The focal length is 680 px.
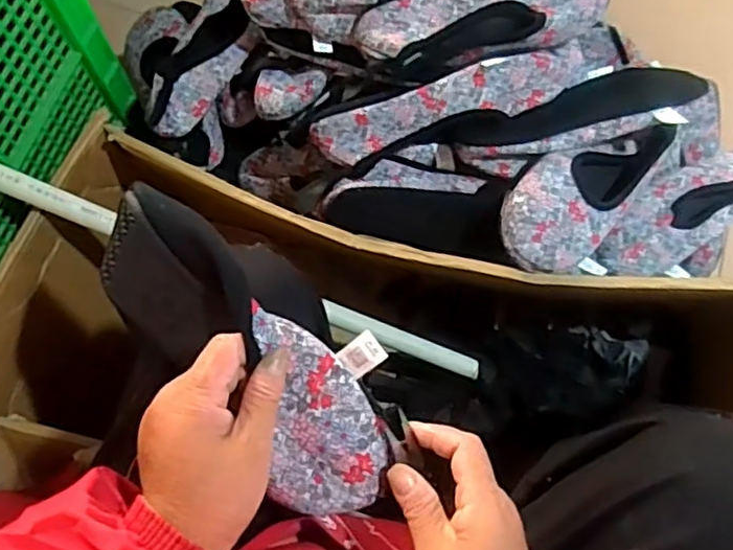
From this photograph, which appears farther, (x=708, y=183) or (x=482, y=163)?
(x=708, y=183)

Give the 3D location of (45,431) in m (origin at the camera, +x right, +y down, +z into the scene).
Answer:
(-0.306, 0.149, 0.640)

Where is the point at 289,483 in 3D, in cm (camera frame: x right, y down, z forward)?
(-4.7, 12.6, 41.1)

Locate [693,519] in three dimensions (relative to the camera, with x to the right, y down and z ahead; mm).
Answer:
(196, 147, 413)

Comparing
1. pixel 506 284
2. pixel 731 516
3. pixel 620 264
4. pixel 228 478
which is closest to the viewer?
pixel 228 478

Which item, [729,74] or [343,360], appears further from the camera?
[729,74]

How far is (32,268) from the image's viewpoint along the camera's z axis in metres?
0.68

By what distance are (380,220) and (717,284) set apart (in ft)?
1.36

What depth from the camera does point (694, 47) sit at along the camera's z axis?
3.728 ft

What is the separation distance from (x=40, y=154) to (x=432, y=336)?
0.54 metres

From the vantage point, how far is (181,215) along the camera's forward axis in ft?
1.33

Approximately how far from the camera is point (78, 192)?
0.69m

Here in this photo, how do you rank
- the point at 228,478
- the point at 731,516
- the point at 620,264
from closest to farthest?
the point at 228,478, the point at 731,516, the point at 620,264

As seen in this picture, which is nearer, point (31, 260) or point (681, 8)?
point (31, 260)

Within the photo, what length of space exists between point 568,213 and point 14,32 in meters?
0.55

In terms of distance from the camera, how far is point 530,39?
2.243 ft

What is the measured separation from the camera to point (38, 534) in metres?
0.35

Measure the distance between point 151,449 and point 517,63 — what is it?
19.94 inches

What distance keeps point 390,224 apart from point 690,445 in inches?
20.80

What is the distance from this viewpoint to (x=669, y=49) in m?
1.15

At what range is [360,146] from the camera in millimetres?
684

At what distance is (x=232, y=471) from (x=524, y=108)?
1.568 ft

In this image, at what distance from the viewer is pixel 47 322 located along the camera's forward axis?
718mm
